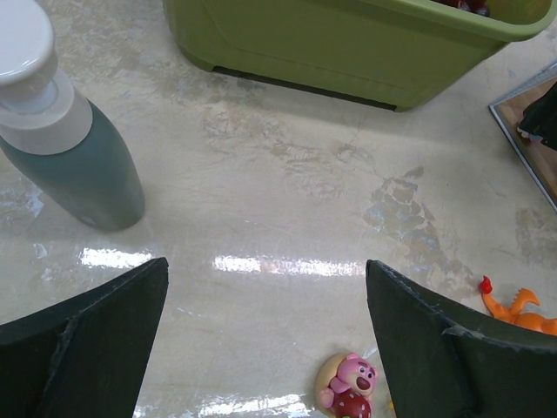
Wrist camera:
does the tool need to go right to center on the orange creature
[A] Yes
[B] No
[A]
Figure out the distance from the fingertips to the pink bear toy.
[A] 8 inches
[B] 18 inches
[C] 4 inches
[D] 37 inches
[A]
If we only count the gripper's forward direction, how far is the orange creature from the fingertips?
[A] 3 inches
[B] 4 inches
[A]
